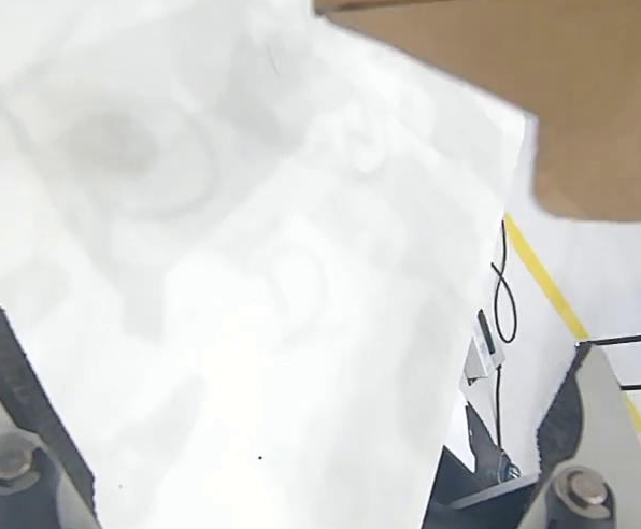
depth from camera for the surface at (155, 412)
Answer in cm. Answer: 24.4 centimeters from the camera.
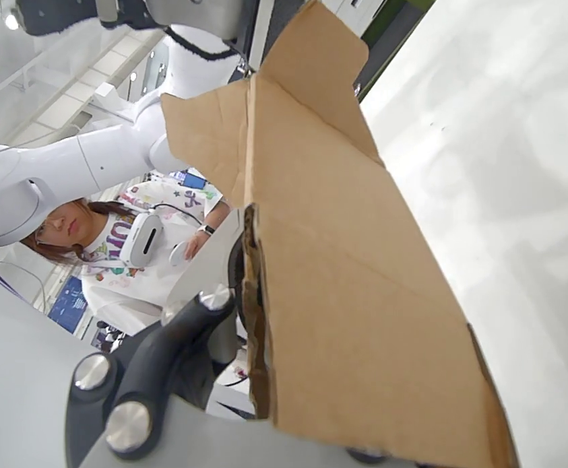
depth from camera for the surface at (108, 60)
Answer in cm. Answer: 540.2 centimeters from the camera.
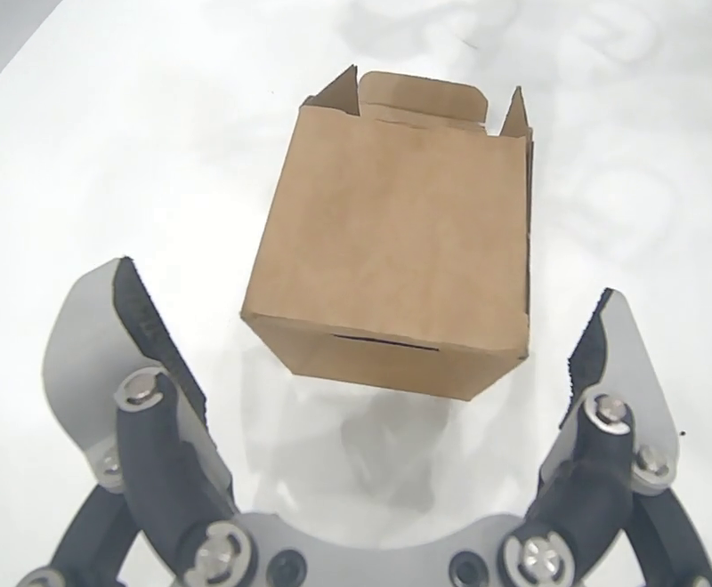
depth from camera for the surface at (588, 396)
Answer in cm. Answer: 8.5 centimeters from the camera.
